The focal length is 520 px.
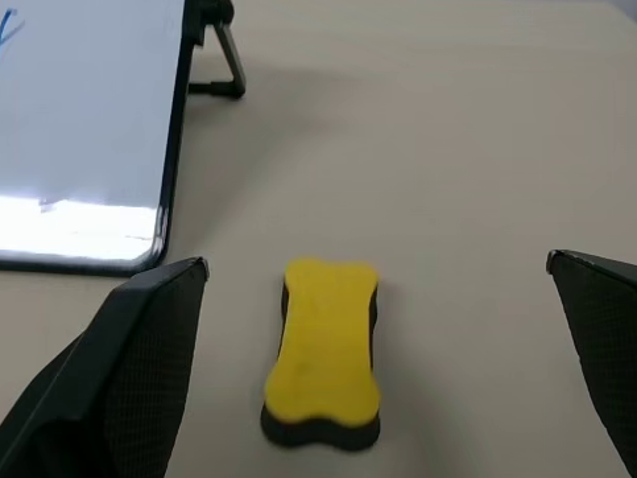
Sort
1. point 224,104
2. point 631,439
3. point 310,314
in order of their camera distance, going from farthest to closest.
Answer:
point 224,104
point 310,314
point 631,439

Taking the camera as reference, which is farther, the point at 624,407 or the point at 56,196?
the point at 56,196

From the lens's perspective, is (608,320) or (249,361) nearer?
(608,320)

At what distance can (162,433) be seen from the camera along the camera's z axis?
0.078 metres

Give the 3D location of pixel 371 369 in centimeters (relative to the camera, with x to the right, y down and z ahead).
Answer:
(1.7, 4.2, 16.8)

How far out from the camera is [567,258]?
0.323ft

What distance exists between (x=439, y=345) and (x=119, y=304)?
0.140 m

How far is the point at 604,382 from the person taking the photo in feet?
0.273

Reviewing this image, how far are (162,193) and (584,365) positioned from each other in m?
0.173

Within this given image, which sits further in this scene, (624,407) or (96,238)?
(96,238)

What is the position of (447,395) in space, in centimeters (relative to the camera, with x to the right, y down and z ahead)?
(4.3, 5.2, 17.4)

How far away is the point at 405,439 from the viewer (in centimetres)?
16.2

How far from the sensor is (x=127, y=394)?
2.59 inches

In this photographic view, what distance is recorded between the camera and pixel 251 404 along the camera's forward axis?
6.71 inches

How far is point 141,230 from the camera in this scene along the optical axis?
21.4cm

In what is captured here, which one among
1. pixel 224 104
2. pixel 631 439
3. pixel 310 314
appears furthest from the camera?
pixel 224 104

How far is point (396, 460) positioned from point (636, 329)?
0.101 meters

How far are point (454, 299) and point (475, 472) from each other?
70 millimetres

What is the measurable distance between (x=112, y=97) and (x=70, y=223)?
0.056m

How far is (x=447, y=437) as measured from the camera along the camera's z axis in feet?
0.531

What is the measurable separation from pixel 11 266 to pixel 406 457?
0.170 m

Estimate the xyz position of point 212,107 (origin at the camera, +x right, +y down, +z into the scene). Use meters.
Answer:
(-0.063, -0.079, 0.311)

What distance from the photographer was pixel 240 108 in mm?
313
